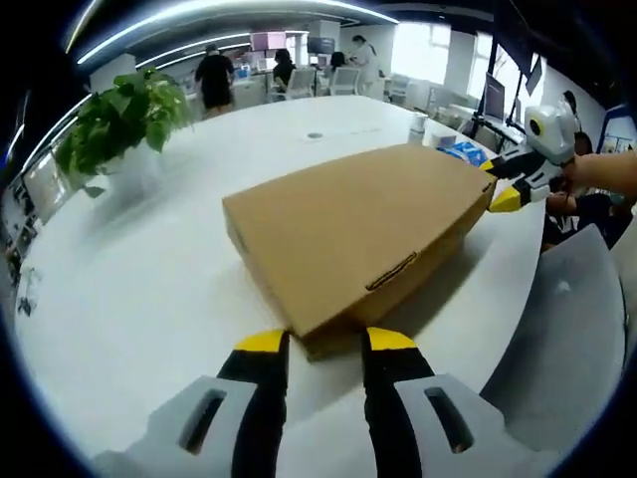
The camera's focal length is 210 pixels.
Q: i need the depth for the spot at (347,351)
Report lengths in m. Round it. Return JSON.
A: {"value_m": 0.18}
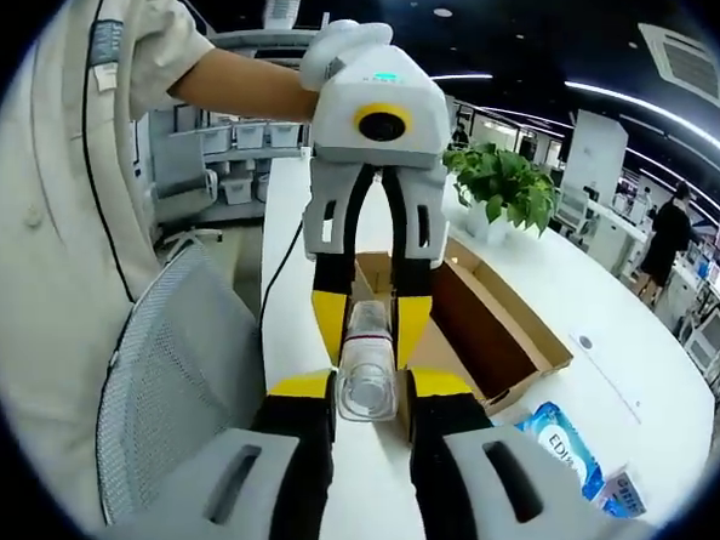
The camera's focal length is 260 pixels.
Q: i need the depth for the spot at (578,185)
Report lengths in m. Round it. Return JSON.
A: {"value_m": 3.54}
